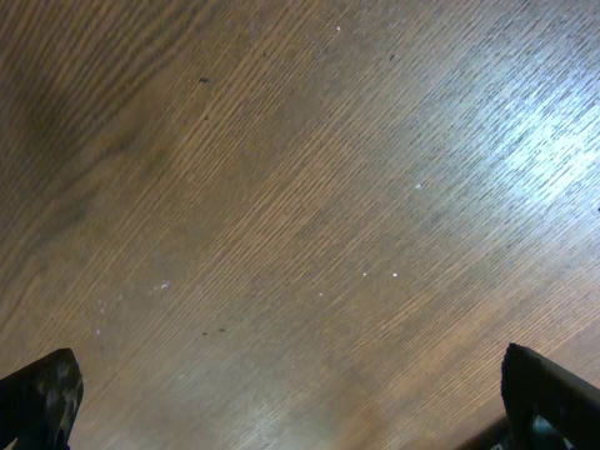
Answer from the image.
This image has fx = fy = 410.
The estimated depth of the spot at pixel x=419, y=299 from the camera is 25.1 cm.
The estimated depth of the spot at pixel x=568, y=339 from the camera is 27.3 cm.
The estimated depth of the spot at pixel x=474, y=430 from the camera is 30.4 cm.
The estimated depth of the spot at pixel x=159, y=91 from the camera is 19.0 cm.
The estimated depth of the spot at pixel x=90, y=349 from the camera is 24.9 cm.
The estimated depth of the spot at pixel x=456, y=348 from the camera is 26.9 cm.
